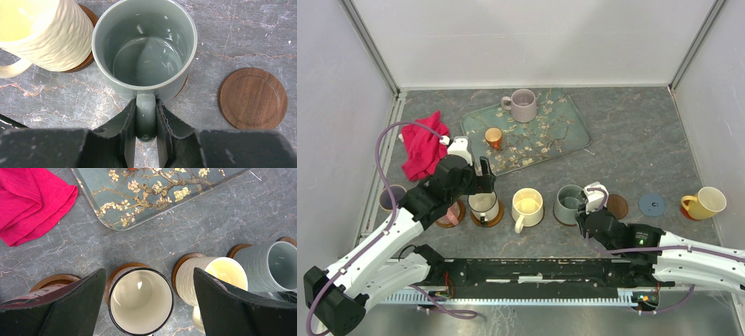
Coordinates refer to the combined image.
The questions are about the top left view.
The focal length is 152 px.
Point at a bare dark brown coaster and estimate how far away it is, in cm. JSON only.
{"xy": [252, 98], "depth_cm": 20.5}
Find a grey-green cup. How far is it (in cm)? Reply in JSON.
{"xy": [145, 52], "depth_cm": 18.2}
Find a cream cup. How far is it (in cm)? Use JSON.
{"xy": [45, 31], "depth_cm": 14.1}
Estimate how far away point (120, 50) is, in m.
0.178
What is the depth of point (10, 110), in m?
0.232
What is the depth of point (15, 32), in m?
0.190
